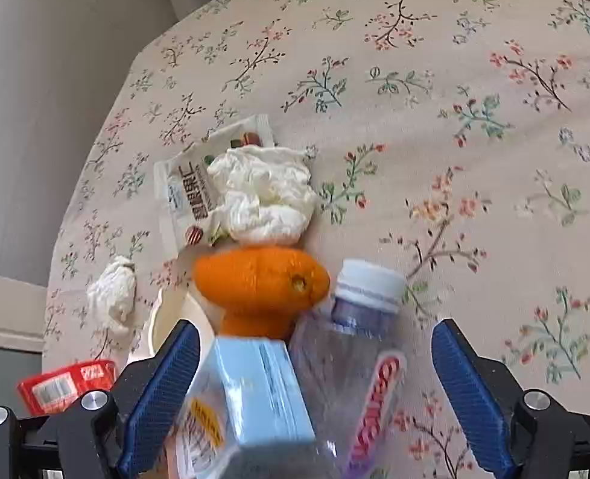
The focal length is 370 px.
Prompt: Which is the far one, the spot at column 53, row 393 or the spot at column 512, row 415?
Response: spot at column 53, row 393

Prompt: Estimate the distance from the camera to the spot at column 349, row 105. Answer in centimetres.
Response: 23.2

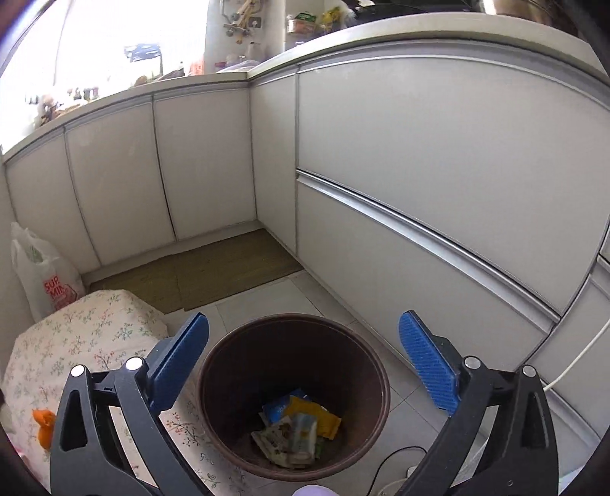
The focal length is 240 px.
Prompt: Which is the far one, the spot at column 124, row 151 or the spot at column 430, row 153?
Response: spot at column 124, row 151

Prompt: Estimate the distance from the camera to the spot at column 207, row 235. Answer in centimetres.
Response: 103.8

